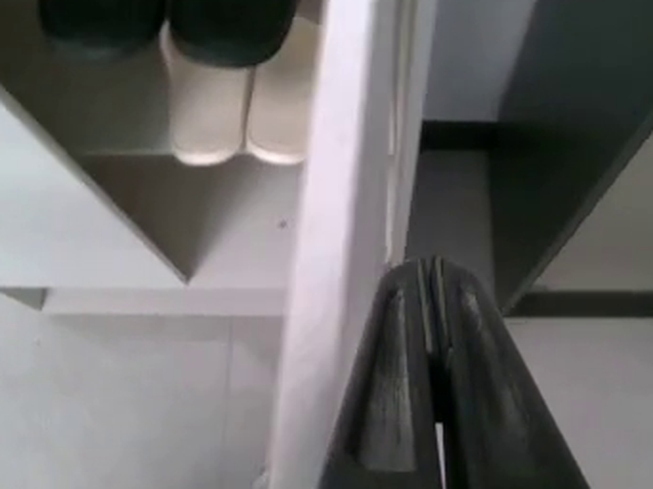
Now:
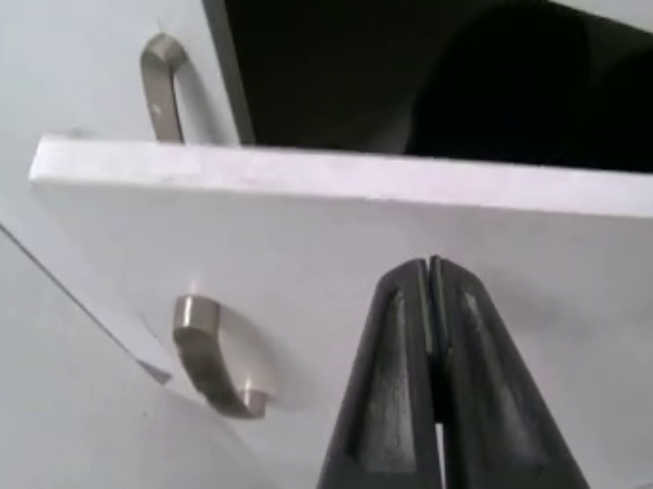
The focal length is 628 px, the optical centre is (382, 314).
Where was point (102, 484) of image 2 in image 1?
[23, 416]
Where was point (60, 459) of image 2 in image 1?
out of view
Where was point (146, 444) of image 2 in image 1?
[47, 367]
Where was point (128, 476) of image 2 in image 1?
[44, 400]
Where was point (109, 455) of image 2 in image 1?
[18, 390]
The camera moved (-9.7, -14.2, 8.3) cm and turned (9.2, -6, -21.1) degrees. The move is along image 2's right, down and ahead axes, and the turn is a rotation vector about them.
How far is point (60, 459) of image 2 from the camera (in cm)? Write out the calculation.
In image 1: out of view, so can't triangulate
Depth ≈ 100.7 cm
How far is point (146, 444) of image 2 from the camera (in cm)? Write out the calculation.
In image 1: (47, 367)
Lens distortion: small
With the camera's turn undone = (47, 367) rotated by (-9.2, 6, 21.1) degrees = (108, 354)
Disparity in y = 354 - 444 = -90 px
Pixels from centre = 354 - 314 = 40 px
Depth = (focal length * move down - pixels from centre * move ahead) / disparity = (628 * (-14.2) - 40 * 8.3) / (-90) = (-8917.6 - 332) / (-90) = -9249.6 / (-90) = 102.8 cm
